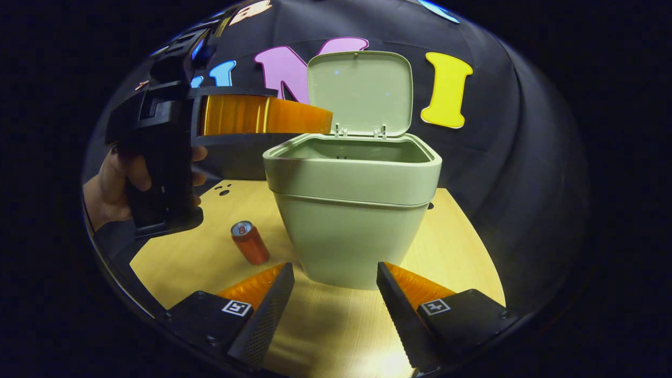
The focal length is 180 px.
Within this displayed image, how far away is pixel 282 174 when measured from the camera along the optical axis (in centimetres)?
16.4

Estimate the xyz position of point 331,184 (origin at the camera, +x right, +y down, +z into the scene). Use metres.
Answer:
(-0.004, -0.005, 0.156)

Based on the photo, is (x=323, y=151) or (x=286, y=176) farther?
(x=323, y=151)

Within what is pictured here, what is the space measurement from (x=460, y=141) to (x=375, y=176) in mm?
505

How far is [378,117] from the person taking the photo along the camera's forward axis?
0.276 meters

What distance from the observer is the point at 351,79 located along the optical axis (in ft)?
0.804

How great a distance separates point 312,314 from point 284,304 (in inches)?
8.45

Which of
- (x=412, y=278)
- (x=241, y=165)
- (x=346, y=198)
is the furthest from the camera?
(x=241, y=165)

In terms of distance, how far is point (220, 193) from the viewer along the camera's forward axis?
0.694 m

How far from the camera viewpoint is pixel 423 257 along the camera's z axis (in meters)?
0.327

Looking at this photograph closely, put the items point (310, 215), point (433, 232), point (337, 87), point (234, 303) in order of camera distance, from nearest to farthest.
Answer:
point (234, 303), point (310, 215), point (337, 87), point (433, 232)

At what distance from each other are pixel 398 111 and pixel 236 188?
764 millimetres

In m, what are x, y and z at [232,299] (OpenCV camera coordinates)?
(-0.063, 0.075, 0.069)

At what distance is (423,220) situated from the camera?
44.8 centimetres

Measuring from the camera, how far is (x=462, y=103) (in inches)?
13.48

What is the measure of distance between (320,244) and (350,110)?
0.258 m

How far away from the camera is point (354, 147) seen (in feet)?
1.032

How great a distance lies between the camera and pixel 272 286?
9.5 centimetres

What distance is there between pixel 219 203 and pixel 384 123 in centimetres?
69.8

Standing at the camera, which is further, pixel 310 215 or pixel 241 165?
pixel 241 165

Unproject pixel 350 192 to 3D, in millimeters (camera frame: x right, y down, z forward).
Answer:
(13, 4, 155)

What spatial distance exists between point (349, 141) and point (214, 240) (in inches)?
19.88

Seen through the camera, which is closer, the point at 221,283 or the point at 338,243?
the point at 338,243
